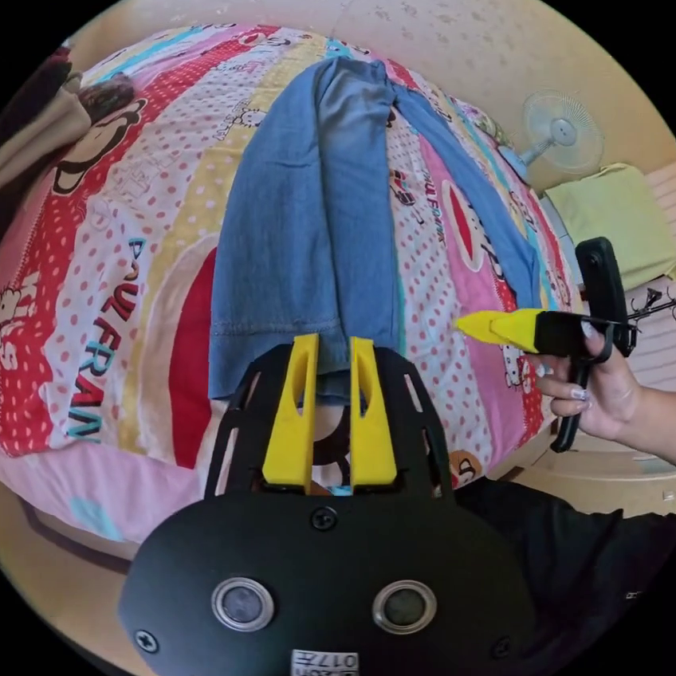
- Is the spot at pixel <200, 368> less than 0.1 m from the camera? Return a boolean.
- false
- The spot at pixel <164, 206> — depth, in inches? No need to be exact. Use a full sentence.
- The distance from the camera to the spot at pixel <164, 206> is 7 in.
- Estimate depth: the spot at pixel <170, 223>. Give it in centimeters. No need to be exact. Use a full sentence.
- Along the camera's viewing axis, the spot at pixel <170, 223> is 18 cm out.
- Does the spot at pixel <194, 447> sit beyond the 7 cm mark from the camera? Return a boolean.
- true
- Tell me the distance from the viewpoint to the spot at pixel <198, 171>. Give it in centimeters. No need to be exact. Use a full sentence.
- The spot at pixel <198, 171> has a depth from the camera of 19 cm.
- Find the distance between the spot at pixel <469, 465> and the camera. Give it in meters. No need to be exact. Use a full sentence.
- From the lens, the spot at pixel <469, 465> is about 0.22 m away.
